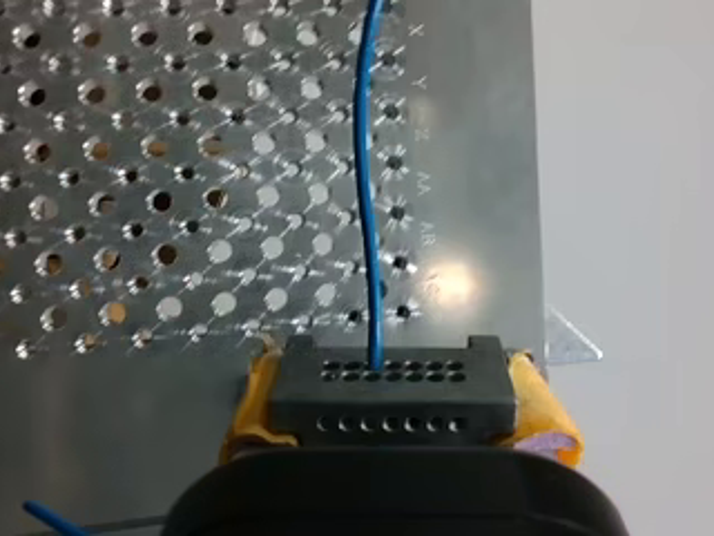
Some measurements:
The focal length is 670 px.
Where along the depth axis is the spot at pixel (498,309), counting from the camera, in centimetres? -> Roughly 27.8 centimetres.
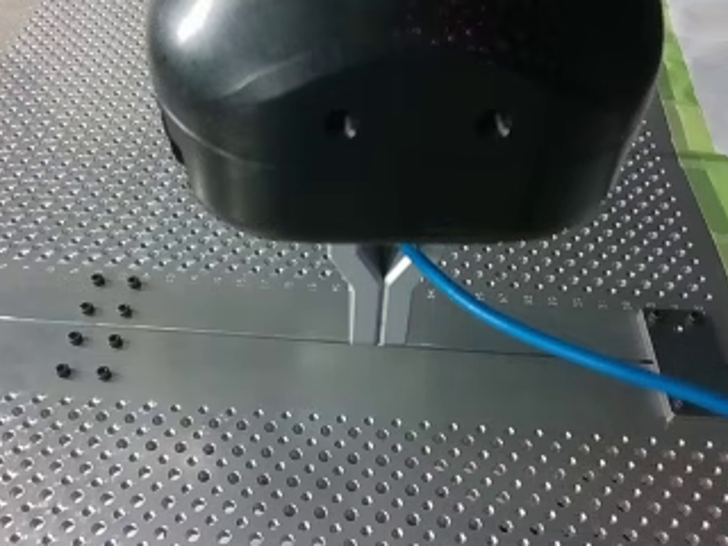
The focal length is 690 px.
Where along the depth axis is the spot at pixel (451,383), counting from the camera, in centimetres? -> Roughly 52.1 centimetres.
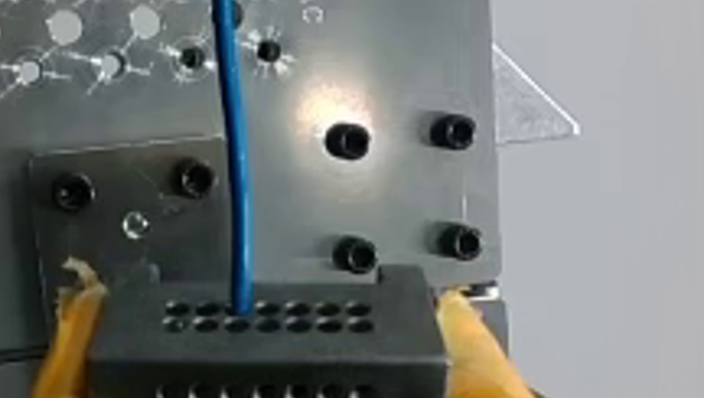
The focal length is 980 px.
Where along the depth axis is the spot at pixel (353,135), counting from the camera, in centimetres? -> Roughly 25.9 centimetres.
